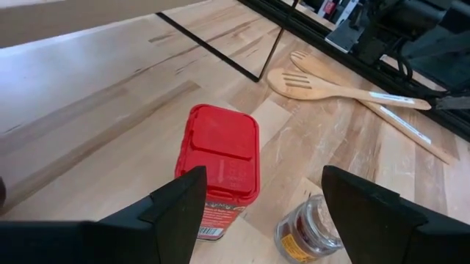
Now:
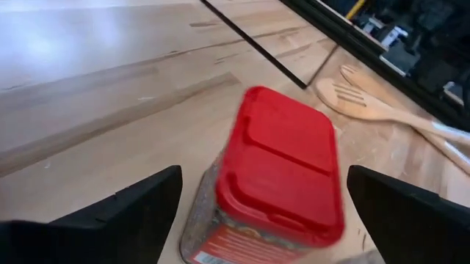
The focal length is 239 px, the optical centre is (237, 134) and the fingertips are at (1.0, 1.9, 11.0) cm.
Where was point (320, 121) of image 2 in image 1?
[246, 123]
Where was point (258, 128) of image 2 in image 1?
[199, 138]
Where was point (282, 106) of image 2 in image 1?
[216, 117]
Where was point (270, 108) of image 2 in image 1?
[207, 121]
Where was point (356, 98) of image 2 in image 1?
[302, 83]
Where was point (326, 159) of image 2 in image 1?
[248, 149]
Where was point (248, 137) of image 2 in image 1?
[193, 145]
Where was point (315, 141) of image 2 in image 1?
[241, 139]
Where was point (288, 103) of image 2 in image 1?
[221, 114]
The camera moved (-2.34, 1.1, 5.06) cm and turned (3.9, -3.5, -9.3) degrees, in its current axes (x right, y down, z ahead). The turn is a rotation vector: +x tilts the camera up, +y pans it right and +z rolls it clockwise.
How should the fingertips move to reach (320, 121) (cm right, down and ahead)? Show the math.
In image 1: (246, 123)
Lens distortion: small
Corrected for the turn = (246, 123) rotated by (-3.9, 3.5, 9.3) degrees = (261, 142)
Parallax in x = 261 - 320 = -59 px
Pixels from centre = 261 - 237 = 24 px
Depth = (focal length * move right - pixels from centre * move ahead) / parallax = (239 * (-2.34) - 24 * 5.06) / (-59) = (-559.26 - 121.44) / (-59) = -680.7 / (-59) = 11.5 cm
Right of the camera = (x - centre x) * depth / focal length = (320 - 237) * 11.5 / 239 = 4.0 cm
Down from the camera = (y - centre y) * depth / focal length = (121 - 134) * 11.5 / 239 = -0.6 cm
From the fingertips = (right, down, depth) - fingertips = (4.0, -0.6, 11.5) - (1.0, 1.9, 11.0) = (3.0, -2.5, 0.5) cm
If I closed now, would that point be between the fingertips? no
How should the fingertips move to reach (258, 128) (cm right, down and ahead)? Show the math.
In image 1: (199, 138)
Lens distortion: small
Corrected for the turn = (199, 138) rotated by (-3.9, 3.5, 9.3) degrees = (212, 149)
Parallax in x = 212 - 258 = -46 px
Pixels from centre = 212 - 237 = -25 px
Depth = (focal length * move right - pixels from centre * move ahead) / parallax = (239 * (-2.34) - (-25) * 5.06) / (-46) = (-559.26 - (-126.5)) / (-46) = -432.76 / (-46) = 9.4 cm
Right of the camera = (x - centre x) * depth / focal length = (258 - 237) * 9.4 / 239 = 0.8 cm
Down from the camera = (y - centre y) * depth / focal length = (128 - 134) * 9.4 / 239 = -0.2 cm
From the fingertips = (right, down, depth) - fingertips = (0.8, -0.2, 9.4) - (1.0, 1.9, 11.0) = (-0.2, -2.1, -1.6) cm
If I closed now, would that point be between the fingertips? no
